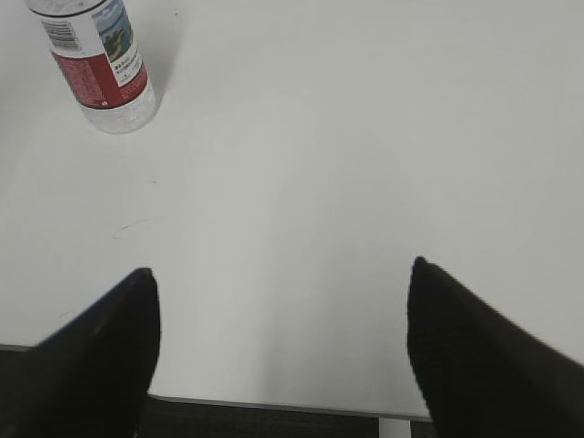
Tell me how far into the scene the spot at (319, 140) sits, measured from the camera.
16.6 inches
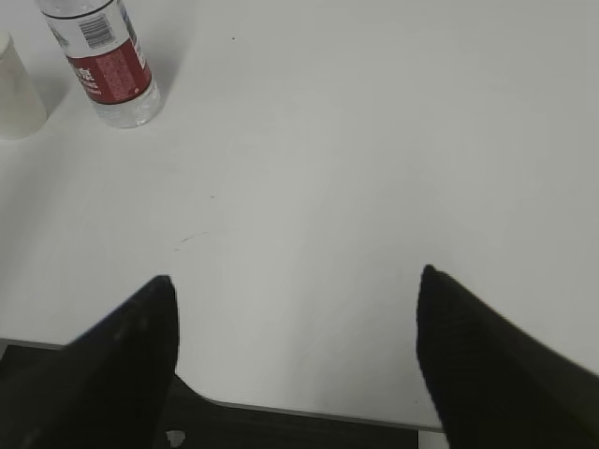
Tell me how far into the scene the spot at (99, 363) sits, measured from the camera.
3.1 inches
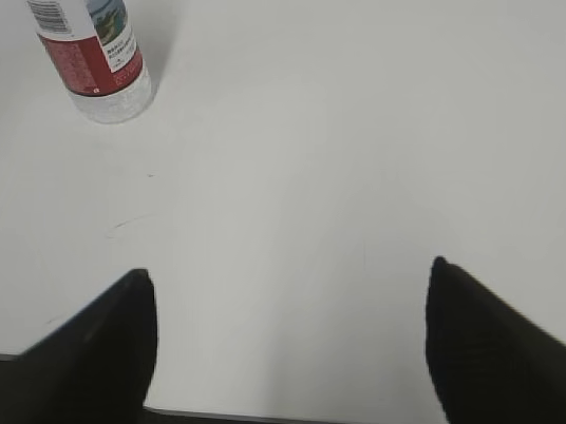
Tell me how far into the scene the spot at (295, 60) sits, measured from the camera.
18.3 inches
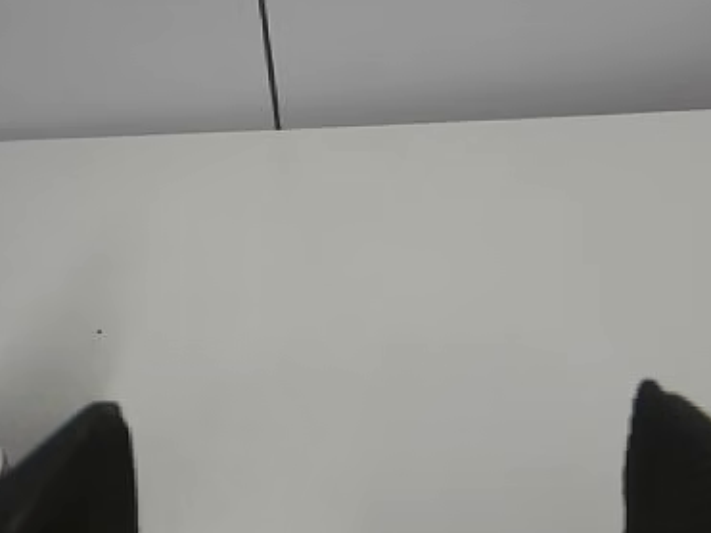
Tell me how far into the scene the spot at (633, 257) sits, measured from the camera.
20.9 inches
